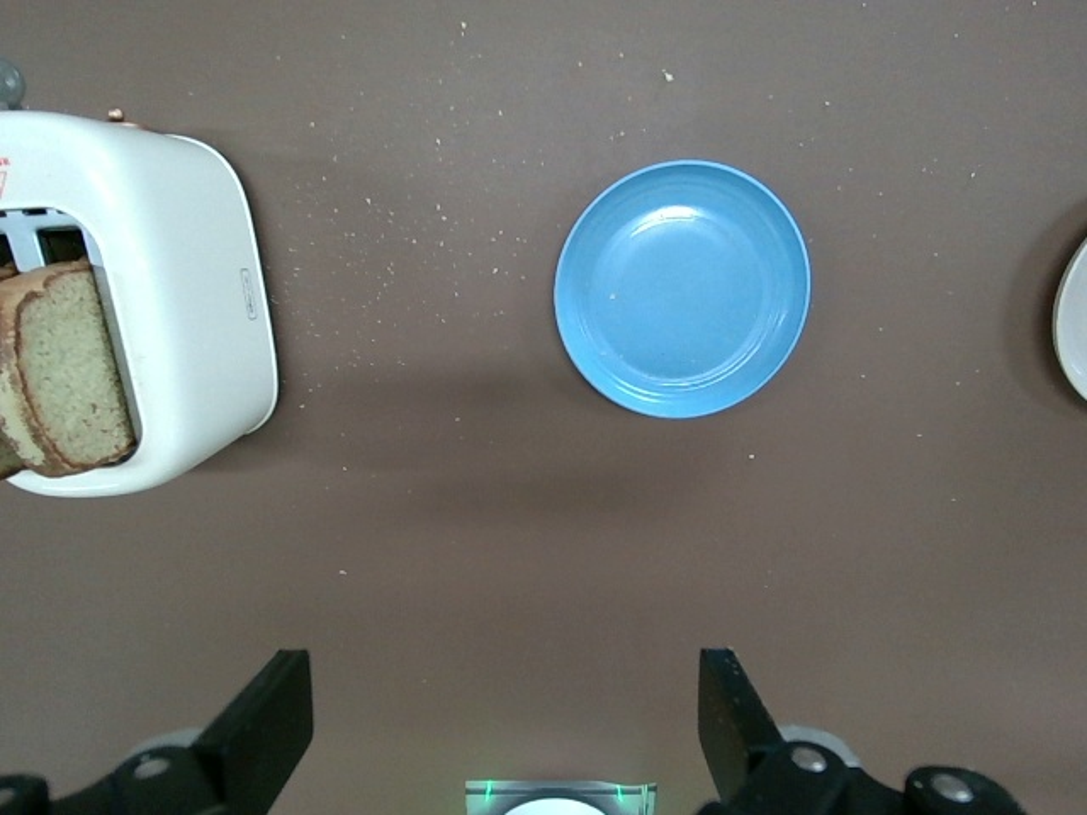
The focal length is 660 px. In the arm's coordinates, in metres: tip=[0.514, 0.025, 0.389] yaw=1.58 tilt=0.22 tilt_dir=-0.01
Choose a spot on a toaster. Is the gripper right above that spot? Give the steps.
Toaster: at (145, 202)
Going straight down, the gripper lands at: (537, 346)
Error right in the picture ≈ -0.218 m
Error up in the picture ≈ 0.117 m
Picture right, in the arm's axes = (cos(yaw), sin(yaw)) = (cos(1.58), sin(1.58)) = (-0.009, 1.000)
Picture up, in the arm's axes = (-sin(yaw), cos(yaw)) = (-1.000, -0.009)
Move = error right × picture right + error up × picture up = -0.218 × (-0.009, 1.000) + 0.117 × (-1.000, -0.009) = (-0.115, -0.219) m
Goal = tip + move = (0.514, 0.025) + (-0.115, -0.219) = (0.399, -0.194) m
Distance to move = √((-0.115)² + (-0.219)²) = 0.247 m
Lined up (within 0.02 m)? 0.247 ≥ 0.02, so no
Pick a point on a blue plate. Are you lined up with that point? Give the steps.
Blue plate: at (685, 272)
Going straight down, the gripper lands at: (537, 346)
Error right in the picture ≈ 0.119 m
Error up in the picture ≈ 0.058 m
Picture right, in the arm's axes = (cos(yaw), sin(yaw)) = (cos(1.58), sin(1.58)) = (-0.009, 1.000)
Picture up, in the arm's axes = (-sin(yaw), cos(yaw)) = (-1.000, -0.009)
Move = error right × picture right + error up × picture up = 0.119 × (-0.009, 1.000) + 0.058 × (-1.000, -0.009) = (-0.059, 0.118) m
Goal = tip + move = (0.514, 0.025) + (-0.059, 0.118) = (0.455, 0.143) m
Distance to move = √((-0.059)² + 0.118²) = 0.132 m
Lined up (within 0.02 m)? 0.132 ≥ 0.02, so no
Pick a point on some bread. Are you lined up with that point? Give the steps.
Bread: at (65, 423)
Going straight down, the gripper lands at: (537, 346)
Error right in the picture ≈ -0.240 m
Error up in the picture ≈ 0.008 m, ignoring height (the point only appears below the landing spot because of the viewpoint)
Picture right, in the arm's axes = (cos(yaw), sin(yaw)) = (cos(1.58), sin(1.58)) = (-0.009, 1.000)
Picture up, in the arm's axes = (-sin(yaw), cos(yaw)) = (-1.000, -0.009)
Move = error right × picture right + error up × picture up = -0.240 × (-0.009, 1.000) + 0.008 × (-1.000, -0.009) = (-0.006, -0.240) m
Goal = tip + move = (0.514, 0.025) + (-0.006, -0.240) = (0.508, -0.215) m
Distance to move = √((-0.006)² + (-0.240)²) = 0.240 m
Lined up (within 0.02 m)? 0.240 ≥ 0.02, so no
